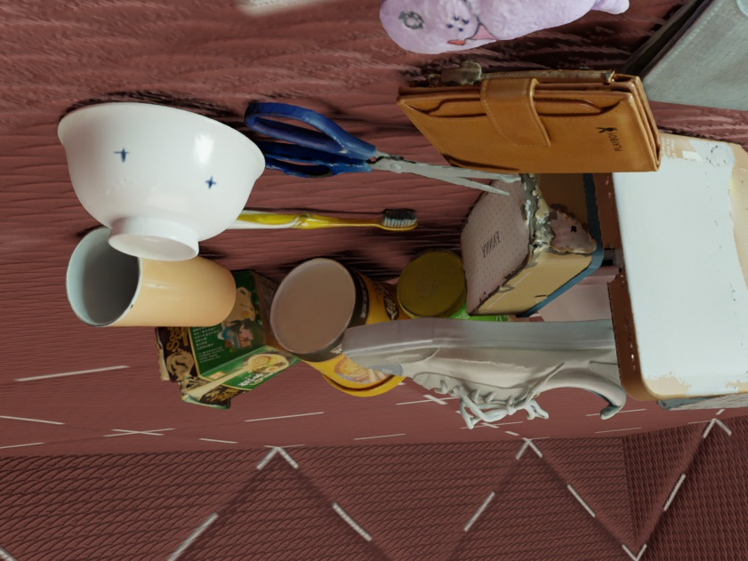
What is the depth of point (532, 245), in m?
0.595
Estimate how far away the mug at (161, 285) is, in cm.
67.6
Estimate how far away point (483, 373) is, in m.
0.638
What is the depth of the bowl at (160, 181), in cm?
48.9
